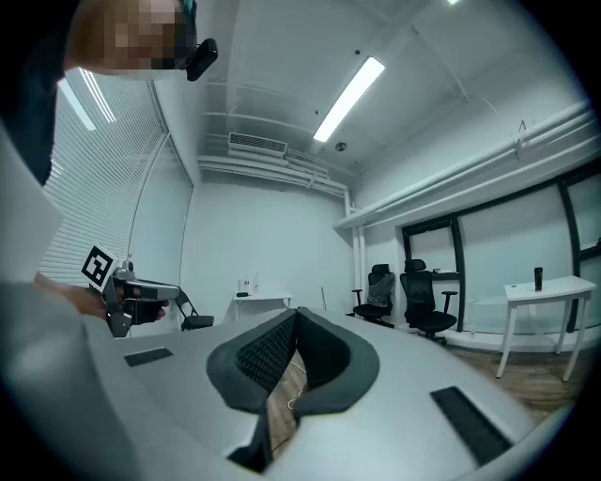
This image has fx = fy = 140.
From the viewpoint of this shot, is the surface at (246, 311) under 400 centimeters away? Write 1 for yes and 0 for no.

1

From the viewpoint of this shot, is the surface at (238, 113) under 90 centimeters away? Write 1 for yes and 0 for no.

0

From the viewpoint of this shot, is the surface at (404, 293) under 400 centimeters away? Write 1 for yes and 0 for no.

1

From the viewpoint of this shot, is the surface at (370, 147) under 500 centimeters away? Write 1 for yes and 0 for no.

1

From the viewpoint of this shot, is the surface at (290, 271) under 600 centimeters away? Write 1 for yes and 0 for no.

1

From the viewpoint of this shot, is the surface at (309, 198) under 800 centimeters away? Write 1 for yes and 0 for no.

1

